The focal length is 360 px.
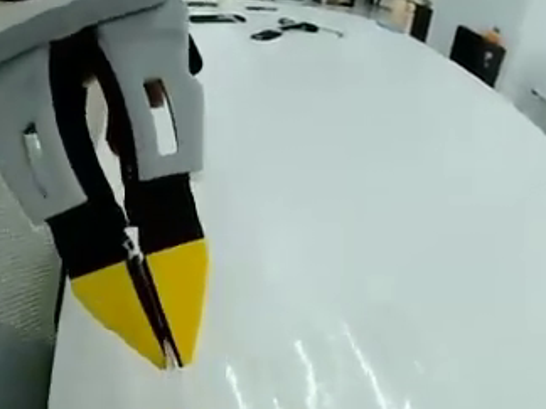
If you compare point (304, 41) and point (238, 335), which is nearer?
point (238, 335)

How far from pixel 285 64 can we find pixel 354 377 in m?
0.613

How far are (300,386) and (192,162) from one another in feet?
0.522

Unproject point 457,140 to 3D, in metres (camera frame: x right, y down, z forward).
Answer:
(0.344, -0.124, 0.588)

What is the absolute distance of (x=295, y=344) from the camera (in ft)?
0.754

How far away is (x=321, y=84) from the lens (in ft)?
2.055

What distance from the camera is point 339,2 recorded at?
5368 mm

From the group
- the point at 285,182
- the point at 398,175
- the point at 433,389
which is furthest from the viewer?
the point at 398,175

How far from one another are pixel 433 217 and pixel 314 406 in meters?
0.265

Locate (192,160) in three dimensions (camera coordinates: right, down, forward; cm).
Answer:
(-2.9, -1.6, 13.0)

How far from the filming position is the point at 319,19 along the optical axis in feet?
4.202

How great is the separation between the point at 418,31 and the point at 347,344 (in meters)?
3.409

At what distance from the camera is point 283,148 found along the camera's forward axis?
1.377 ft

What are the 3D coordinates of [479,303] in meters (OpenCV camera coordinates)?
(0.207, 0.084, 0.297)

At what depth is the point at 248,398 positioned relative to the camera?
0.635 feet

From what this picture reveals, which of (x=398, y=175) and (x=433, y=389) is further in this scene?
(x=398, y=175)

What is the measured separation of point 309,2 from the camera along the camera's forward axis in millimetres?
5277

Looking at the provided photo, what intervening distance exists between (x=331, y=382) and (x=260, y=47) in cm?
72.1

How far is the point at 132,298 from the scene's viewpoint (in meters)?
0.126

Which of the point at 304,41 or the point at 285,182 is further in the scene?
the point at 304,41

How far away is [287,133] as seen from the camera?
449 millimetres

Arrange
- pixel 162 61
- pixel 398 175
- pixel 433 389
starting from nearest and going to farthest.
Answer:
pixel 162 61 → pixel 433 389 → pixel 398 175

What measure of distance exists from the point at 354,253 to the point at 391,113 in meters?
0.376
